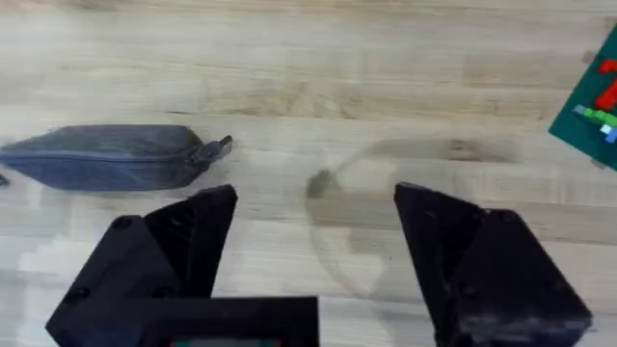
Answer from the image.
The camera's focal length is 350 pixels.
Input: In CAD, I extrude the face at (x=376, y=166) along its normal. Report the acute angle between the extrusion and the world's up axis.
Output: 0 deg
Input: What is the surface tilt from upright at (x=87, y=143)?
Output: 37 deg
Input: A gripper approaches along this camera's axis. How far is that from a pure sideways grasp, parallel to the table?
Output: 84 deg
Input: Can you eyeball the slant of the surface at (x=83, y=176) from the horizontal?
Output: 59 deg
